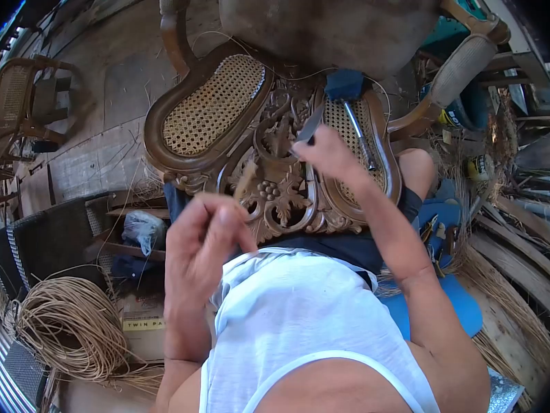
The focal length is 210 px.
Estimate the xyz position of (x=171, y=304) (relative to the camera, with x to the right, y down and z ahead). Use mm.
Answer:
(-110, 104, 190)

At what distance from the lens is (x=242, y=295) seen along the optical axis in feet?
1.115

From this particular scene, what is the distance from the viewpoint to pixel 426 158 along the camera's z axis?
44.3 cm

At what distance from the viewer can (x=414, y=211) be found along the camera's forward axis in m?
0.443

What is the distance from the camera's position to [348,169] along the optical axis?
317 millimetres

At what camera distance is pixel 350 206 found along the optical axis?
44.9 cm

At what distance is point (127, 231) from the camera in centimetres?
67.9

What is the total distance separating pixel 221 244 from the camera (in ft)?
0.599

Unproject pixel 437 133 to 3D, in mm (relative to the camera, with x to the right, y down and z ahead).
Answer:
(900, -413, 861)

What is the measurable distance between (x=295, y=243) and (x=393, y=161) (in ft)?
1.000

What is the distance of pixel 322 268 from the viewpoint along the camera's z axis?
0.341 metres

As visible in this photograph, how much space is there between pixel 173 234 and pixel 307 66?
2.050 ft

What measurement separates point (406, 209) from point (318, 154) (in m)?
0.277

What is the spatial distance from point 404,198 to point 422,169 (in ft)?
0.314

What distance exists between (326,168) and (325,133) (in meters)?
0.061

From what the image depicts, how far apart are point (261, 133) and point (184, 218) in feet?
1.141

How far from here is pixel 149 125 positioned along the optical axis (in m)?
0.349

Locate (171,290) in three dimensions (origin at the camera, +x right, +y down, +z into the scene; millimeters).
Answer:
(-103, 84, 182)
